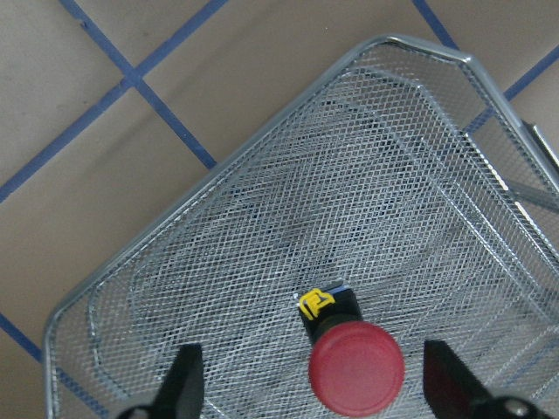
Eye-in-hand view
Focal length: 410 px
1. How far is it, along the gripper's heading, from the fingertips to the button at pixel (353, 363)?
Ignoring sideways offset, the button at pixel (353, 363) is ahead of the fingertips along the approach axis by 0.011m.
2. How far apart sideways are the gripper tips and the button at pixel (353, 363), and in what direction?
To line the gripper up with the button at pixel (353, 363), it needs to move 0.019m to the right.
